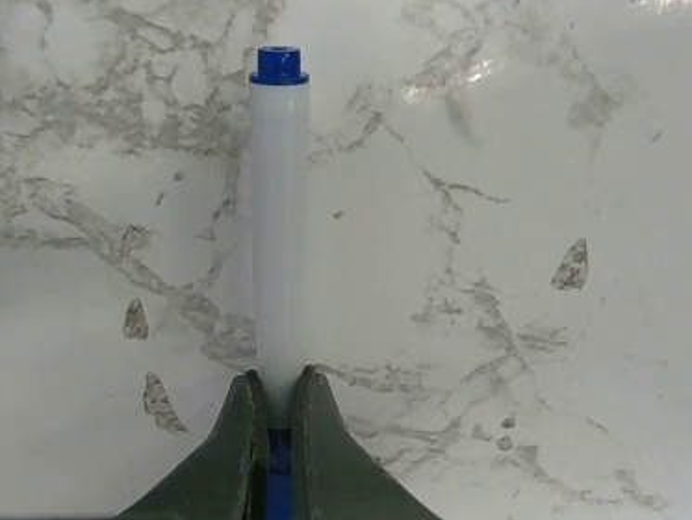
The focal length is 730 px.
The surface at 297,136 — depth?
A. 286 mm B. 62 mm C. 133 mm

C

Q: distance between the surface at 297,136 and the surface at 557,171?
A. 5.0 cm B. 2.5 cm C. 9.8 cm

A

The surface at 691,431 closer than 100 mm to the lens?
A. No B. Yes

A

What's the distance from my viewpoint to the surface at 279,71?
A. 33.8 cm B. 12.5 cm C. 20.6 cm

B

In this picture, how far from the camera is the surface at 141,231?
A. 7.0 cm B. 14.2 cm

B

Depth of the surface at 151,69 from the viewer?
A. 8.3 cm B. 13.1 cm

B

